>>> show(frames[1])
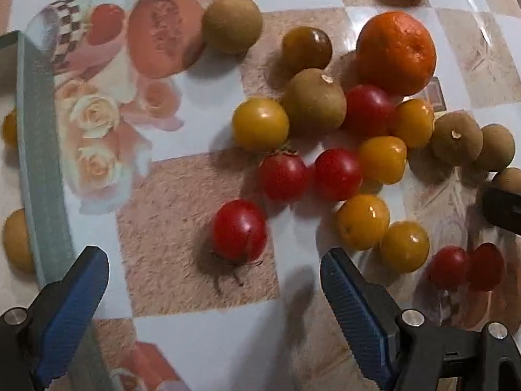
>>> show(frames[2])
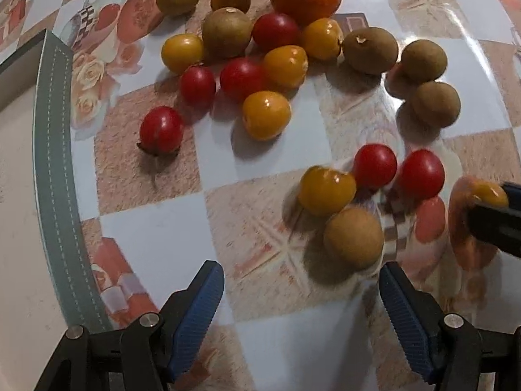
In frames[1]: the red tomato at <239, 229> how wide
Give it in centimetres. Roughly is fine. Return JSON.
{"answer_cm": 2}
